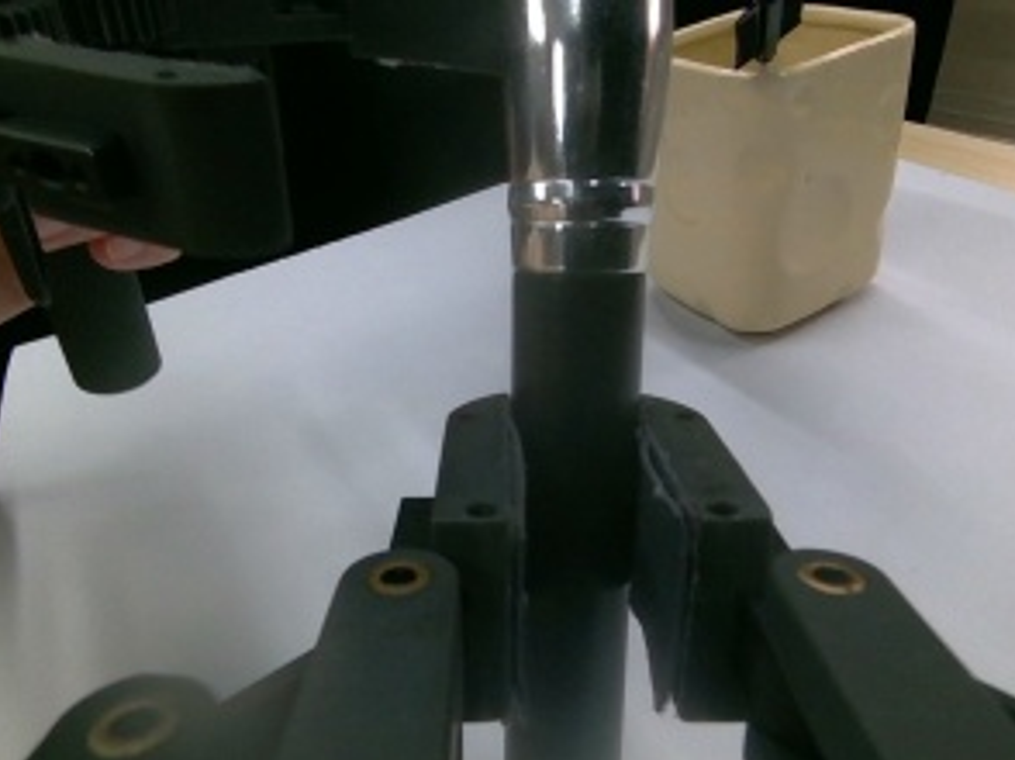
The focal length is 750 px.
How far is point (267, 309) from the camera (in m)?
0.41
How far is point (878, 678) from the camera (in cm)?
5.7
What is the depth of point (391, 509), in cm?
27.1
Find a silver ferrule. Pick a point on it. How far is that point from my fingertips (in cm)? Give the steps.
Where the fingertips would meet: pixel (561, 471), depth: about 11.2 cm
Silver ferrule: pixel (592, 57), depth: about 7.4 cm
Forward = object depth - fingertip depth = 7.4 - 11.2 = -3.8 cm
Right of the fingertips: about 0.0 cm
Down from the fingertips: about -4.4 cm
Distance = sqrt(forward^2 + right^2 + down^2) = sqrt((-3.8)^2 + 0.0^2 + (-4.4)^2) = 5.8 cm
